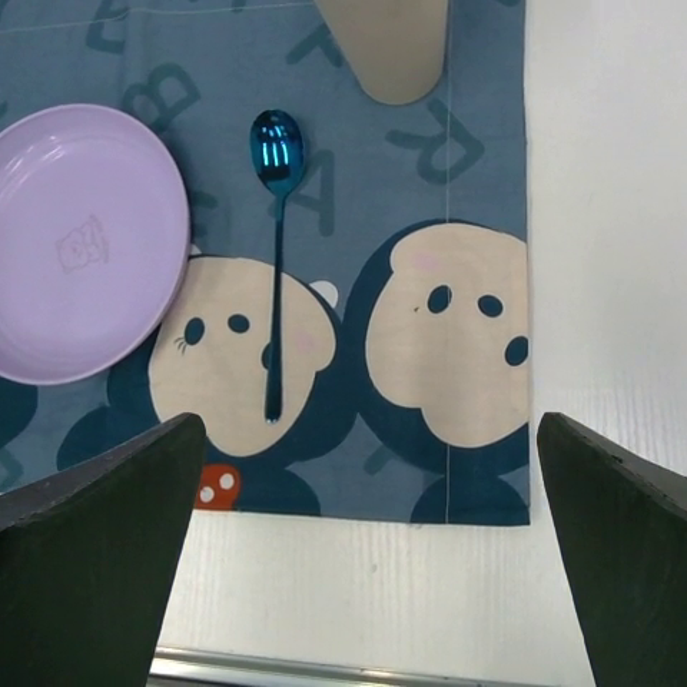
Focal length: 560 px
Input: Is the fingertip distance to the beige cup shorter than 0.4 metres?
A. No
B. Yes
Output: B
Input: How much space is there between your fingertips and the dark glossy spoon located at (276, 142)?
A. 0.28 metres
B. 0.16 metres
Output: A
